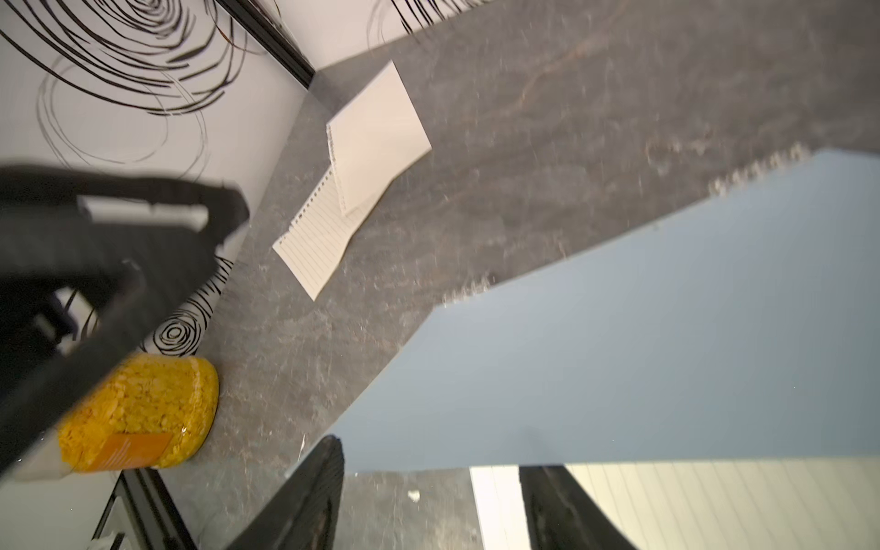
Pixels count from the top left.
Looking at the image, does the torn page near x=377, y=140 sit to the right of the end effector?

Nope

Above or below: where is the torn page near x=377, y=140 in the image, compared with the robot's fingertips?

Above

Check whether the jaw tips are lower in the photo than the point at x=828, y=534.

Nope

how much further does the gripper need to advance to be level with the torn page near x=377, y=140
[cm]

39.5

